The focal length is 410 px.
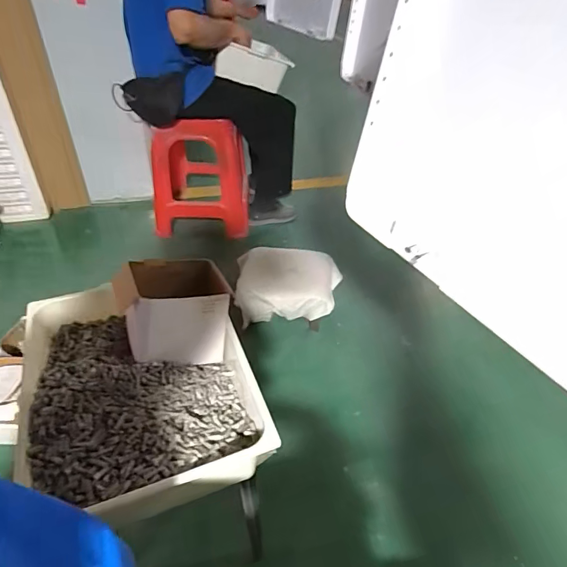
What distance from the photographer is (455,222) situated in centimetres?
40.3

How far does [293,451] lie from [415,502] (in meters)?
0.28

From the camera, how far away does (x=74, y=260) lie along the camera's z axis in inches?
67.59

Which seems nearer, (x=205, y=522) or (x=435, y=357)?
(x=205, y=522)

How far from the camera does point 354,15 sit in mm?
820

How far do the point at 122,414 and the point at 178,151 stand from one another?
136.0 cm

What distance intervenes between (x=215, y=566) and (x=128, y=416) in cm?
49.7

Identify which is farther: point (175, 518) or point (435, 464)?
point (435, 464)

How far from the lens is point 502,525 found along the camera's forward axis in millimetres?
818

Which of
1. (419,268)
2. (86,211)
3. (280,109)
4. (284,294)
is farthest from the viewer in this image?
(86,211)

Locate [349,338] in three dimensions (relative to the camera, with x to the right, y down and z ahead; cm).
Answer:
(19.2, 16.1, 120.8)

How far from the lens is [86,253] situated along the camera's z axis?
1721 mm

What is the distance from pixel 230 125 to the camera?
1346mm

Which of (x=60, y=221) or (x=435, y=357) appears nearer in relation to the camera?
(x=435, y=357)

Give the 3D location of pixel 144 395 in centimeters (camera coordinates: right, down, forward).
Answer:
(-17.4, 14.1, 51.9)

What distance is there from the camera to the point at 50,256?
1714 millimetres

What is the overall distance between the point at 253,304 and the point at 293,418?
348 mm

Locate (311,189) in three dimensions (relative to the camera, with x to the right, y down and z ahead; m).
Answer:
(0.123, -0.413, 1.831)

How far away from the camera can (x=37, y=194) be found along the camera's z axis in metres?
1.65

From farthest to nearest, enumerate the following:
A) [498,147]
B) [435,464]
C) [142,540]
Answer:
1. [435,464]
2. [142,540]
3. [498,147]

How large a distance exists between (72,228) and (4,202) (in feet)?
0.90

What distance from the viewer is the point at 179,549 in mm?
803

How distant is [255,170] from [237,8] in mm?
549
